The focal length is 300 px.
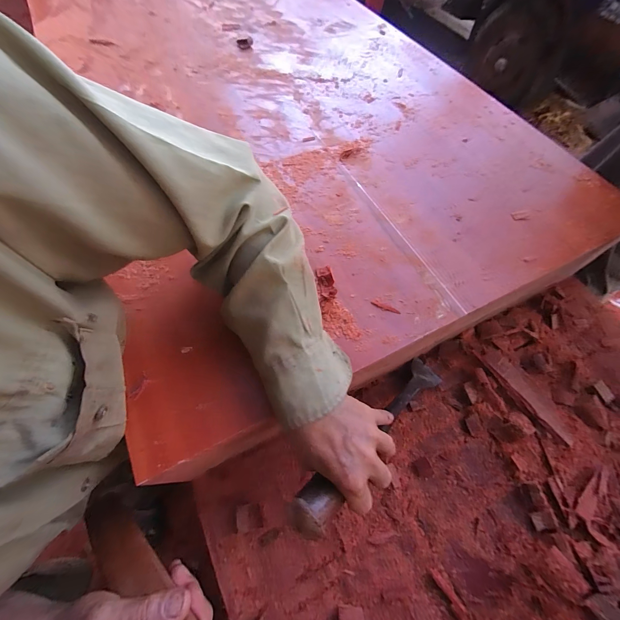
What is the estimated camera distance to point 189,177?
0.208 m

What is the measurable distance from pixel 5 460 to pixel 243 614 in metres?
0.324

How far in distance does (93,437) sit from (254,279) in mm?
174

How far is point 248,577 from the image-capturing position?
0.360 m

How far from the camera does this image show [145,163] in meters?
0.189

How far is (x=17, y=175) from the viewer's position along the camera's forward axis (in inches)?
5.46

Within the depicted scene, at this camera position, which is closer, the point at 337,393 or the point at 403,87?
the point at 337,393

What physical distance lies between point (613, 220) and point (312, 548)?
629 mm

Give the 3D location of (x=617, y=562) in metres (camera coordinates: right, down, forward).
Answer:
(0.368, 0.303, 0.360)

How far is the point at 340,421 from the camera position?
0.272m

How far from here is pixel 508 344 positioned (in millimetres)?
511

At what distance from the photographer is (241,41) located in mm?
651

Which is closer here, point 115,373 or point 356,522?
point 115,373

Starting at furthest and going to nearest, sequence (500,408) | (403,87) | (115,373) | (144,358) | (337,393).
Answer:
(403,87), (500,408), (144,358), (337,393), (115,373)

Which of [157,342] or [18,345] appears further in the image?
[157,342]

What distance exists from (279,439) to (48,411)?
0.986 feet

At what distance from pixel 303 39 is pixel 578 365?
34.11 inches

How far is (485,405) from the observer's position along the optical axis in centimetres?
45.8

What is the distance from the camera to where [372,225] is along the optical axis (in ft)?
1.416

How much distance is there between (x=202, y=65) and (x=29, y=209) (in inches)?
25.72

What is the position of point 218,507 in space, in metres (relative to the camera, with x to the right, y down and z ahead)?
(-0.118, 0.256, 0.389)

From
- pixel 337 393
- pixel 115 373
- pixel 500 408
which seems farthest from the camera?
pixel 500 408

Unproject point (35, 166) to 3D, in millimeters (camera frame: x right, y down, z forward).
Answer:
(-133, -70, 146)
